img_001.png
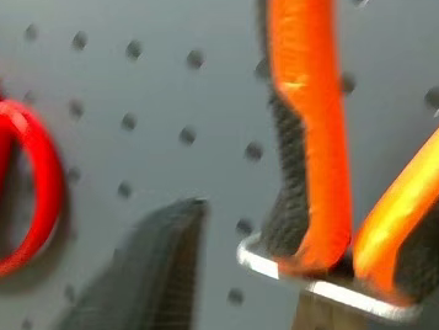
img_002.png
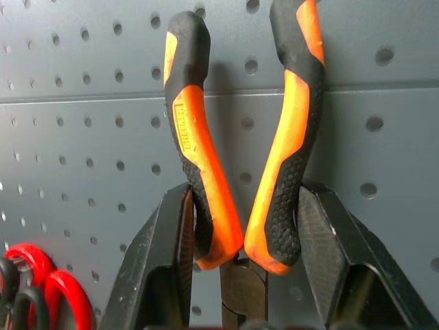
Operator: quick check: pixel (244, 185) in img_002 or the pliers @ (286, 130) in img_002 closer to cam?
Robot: The pliers @ (286, 130) in img_002, I think.
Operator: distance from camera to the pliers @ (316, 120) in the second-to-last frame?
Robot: I'd estimate 7.7 cm.
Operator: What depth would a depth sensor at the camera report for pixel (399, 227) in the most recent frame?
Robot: Depth: 9.8 cm.
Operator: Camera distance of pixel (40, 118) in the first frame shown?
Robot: Estimated at 18.4 cm.
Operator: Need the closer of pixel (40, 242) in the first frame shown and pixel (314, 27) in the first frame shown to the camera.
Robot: Pixel (314, 27) in the first frame shown is closer to the camera.
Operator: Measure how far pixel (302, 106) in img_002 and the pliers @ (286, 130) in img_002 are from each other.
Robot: roughly 0.9 cm
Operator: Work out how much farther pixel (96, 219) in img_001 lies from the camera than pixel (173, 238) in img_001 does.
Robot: That's about 9.8 cm.
